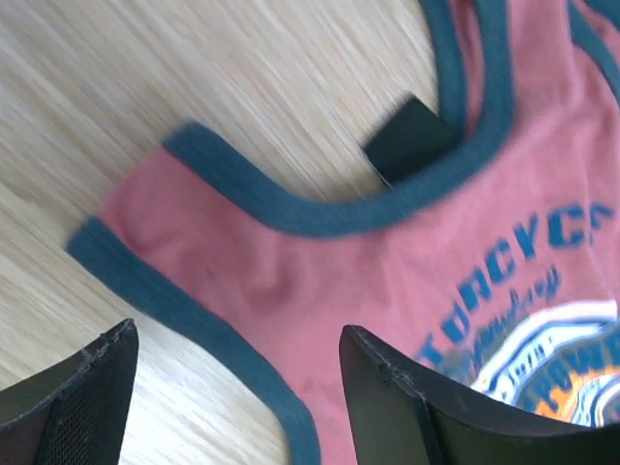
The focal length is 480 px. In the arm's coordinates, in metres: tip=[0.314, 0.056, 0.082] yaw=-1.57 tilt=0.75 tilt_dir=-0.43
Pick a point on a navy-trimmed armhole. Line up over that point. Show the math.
Navy-trimmed armhole: pixel (581, 28)
Where the gripper would land: (186, 286)
Gap right in the picture ≈ 0.216 m
Gap up in the picture ≈ 0.127 m
Picture right, in the arm's axes = (cos(yaw), sin(yaw)) = (cos(-1.57), sin(-1.57)) = (0.001, -1.000)
Picture up, in the arm's axes = (-sin(yaw), cos(yaw)) = (1.000, 0.001)
Move = gap right × picture right + gap up × picture up = 0.216 × (0.001, -1.000) + 0.127 × (1.000, 0.001) = (0.127, -0.216) m
Target = tip + move = (0.314, 0.056) + (0.127, -0.216) = (0.441, -0.160) m
Distance to move = √(0.127² + (-0.216)²) = 0.251 m
Already lined up (within 0.02 m)? 0.251 ≥ 0.02, so no
